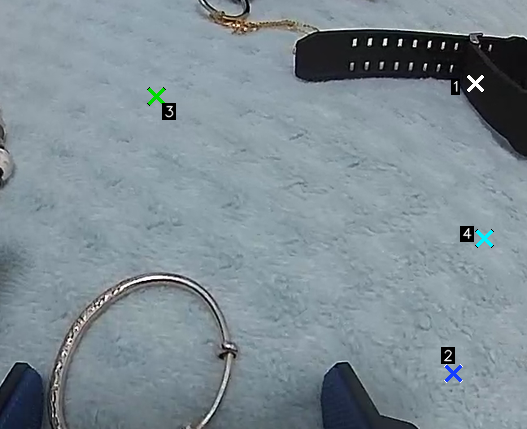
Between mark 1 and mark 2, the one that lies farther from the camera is mark 1.
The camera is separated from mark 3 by seven inches.
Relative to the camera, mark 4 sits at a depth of six inches.
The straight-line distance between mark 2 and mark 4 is two inches.
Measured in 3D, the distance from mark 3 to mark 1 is five inches.
